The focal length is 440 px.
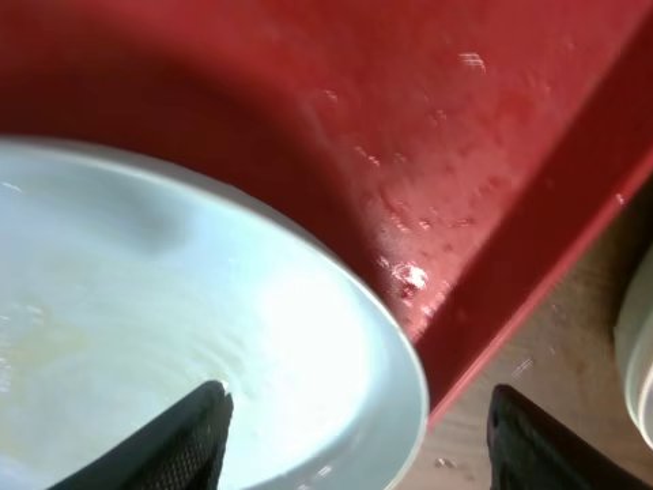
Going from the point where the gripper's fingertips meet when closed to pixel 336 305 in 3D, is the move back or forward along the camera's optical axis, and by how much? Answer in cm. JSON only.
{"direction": "forward", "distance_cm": 2.8}

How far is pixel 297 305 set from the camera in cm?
12.2

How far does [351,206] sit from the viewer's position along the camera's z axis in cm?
11.1

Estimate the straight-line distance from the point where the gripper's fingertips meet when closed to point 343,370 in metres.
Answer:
0.046

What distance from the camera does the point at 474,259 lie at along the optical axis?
123 millimetres

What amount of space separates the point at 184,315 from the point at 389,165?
6.7 centimetres

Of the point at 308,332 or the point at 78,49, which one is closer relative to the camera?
the point at 78,49

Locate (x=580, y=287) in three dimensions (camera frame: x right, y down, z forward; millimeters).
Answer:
(83, 14, 138)

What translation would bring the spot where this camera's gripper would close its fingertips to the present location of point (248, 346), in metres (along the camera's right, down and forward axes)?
(-0.029, -0.005, 0.036)

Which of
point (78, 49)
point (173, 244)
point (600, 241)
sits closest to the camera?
point (78, 49)

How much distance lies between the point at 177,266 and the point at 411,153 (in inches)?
2.48

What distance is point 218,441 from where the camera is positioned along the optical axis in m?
0.092

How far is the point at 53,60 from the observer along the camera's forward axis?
0.281 feet

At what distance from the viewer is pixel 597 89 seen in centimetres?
9.7

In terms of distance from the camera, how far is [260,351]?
0.132 metres

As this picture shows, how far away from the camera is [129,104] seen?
9.2 centimetres

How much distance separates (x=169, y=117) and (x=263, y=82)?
21mm

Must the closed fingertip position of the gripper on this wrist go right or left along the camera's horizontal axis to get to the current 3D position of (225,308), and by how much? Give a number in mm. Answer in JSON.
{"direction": "left", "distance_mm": 33}

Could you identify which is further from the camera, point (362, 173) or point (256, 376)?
point (256, 376)

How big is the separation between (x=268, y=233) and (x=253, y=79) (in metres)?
0.034

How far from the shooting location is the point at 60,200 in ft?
0.315

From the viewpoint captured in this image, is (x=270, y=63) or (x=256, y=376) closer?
(x=270, y=63)

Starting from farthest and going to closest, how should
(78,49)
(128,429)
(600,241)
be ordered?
(128,429)
(600,241)
(78,49)

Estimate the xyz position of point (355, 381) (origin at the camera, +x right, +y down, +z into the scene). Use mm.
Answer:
(10, 45, 144)

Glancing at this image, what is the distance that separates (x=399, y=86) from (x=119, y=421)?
0.134 metres

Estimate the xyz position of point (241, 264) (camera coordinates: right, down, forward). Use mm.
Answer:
(-21, 5, 111)
